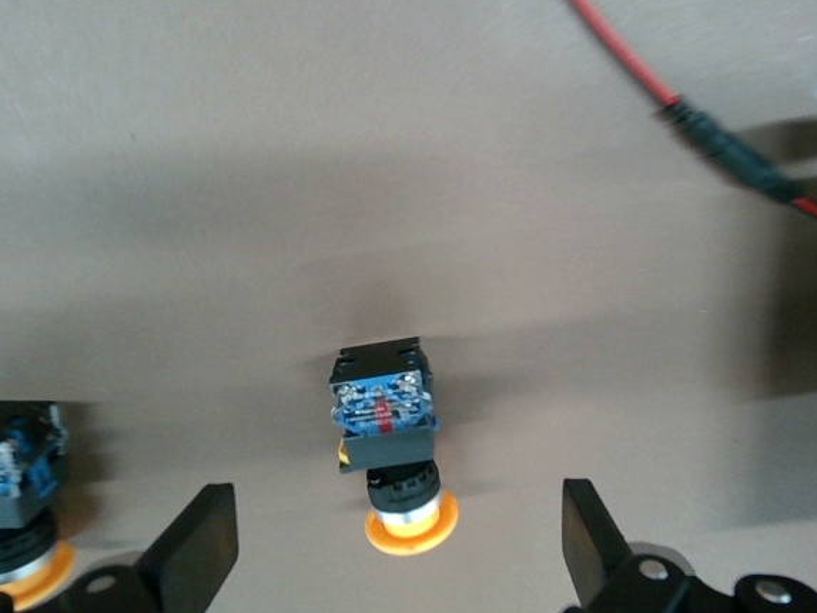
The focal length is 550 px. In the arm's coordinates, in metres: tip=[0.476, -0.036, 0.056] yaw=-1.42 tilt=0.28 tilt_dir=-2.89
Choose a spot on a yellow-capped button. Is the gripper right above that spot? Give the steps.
Yellow-capped button: at (388, 428)
Going straight down, the gripper lands at: (406, 415)
Error right in the image ~ -0.007 m
Error up in the image ~ -0.005 m
Image right, in the arm's axes = (cos(yaw), sin(yaw)) = (cos(-1.42), sin(-1.42)) = (0.150, -0.989)
Image up, in the arm's axes = (-sin(yaw), cos(yaw)) = (0.989, 0.150)
Move = error right * image right + error up * image up = -0.007 * (0.150, -0.989) + (-0.005) * (0.989, 0.150) = (-0.006, 0.006) m
New position = tip + move = (0.476, -0.036) + (-0.006, 0.006) = (0.470, -0.030) m
Length of the move = sqrt((-0.006)**2 + 0.006**2) = 0.008 m
Lined up (within 0.02 m)? 0.008 < 0.02, so yes
